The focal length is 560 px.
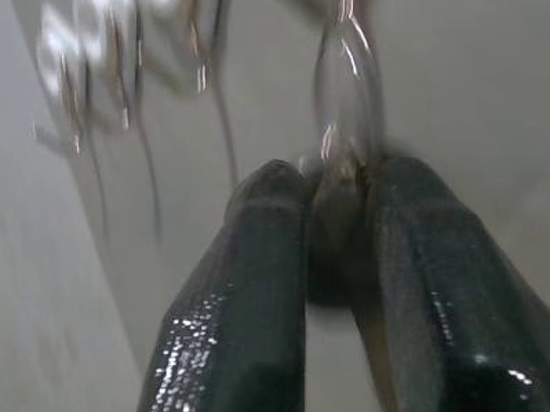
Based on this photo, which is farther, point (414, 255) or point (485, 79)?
point (485, 79)

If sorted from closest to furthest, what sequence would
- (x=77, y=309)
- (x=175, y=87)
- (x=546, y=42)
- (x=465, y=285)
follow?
(x=465, y=285) → (x=546, y=42) → (x=175, y=87) → (x=77, y=309)

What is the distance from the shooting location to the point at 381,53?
112 mm

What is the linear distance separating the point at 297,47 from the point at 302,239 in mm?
74

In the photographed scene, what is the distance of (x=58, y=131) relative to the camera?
1.042 feet

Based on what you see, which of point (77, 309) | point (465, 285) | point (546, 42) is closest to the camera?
point (465, 285)

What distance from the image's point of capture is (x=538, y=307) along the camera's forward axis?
0.064 meters

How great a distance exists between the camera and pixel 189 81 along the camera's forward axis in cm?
18.4

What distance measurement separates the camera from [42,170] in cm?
37.4

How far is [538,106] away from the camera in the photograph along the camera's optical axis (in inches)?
3.61

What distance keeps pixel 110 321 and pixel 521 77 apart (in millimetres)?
308

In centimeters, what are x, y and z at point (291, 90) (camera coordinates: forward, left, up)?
(14.0, -0.4, 2.9)

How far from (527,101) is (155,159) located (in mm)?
160

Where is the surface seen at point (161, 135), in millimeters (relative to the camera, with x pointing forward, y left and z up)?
(212, 43, 27)

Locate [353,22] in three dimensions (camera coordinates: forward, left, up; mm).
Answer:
(115, -17, 39)

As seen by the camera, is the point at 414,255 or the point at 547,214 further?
the point at 547,214

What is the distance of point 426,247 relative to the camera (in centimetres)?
6.9

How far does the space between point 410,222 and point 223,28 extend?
105 mm

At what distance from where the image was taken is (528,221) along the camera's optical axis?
0.100 meters

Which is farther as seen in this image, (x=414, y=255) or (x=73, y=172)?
(x=73, y=172)

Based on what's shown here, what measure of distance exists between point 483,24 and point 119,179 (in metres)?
0.203

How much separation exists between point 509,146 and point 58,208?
32.6 centimetres

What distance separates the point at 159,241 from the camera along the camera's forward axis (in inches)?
9.70
